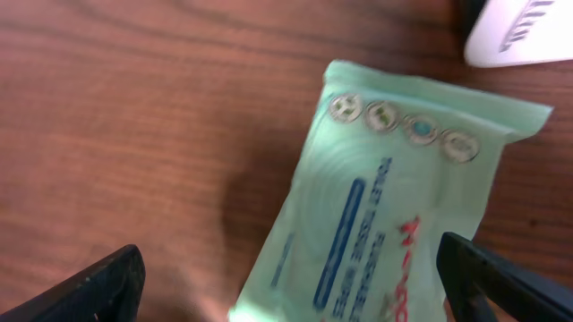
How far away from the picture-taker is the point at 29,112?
0.18m

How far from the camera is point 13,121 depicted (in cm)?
17.6

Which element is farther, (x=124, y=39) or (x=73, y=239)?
(x=124, y=39)

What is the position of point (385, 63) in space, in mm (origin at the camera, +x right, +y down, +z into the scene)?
(52, -49, 148)

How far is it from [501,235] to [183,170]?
0.15m

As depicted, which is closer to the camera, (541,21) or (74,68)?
(541,21)

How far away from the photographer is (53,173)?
0.16 metres

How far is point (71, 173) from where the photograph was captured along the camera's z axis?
0.527 ft

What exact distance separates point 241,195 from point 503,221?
116mm

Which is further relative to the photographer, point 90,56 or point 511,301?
point 90,56

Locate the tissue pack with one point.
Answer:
[393, 223]

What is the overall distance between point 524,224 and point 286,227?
0.331 feet

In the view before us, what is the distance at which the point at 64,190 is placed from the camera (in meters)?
0.16

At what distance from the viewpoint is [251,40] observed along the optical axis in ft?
0.54

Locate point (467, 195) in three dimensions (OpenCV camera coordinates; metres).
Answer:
(0.081, 0.016, 0.127)

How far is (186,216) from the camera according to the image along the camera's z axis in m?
0.14

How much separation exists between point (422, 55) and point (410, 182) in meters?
0.07

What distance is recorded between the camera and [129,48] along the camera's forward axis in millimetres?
176
